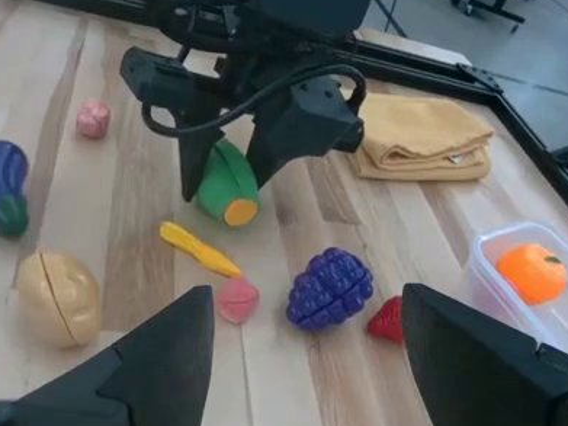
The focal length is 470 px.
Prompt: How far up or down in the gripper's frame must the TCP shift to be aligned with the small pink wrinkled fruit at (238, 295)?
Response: Down 3.9 in.

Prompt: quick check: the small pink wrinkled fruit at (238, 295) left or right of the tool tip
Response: Left.

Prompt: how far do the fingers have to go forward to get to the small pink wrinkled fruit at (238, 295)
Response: Approx. 7.0 in.

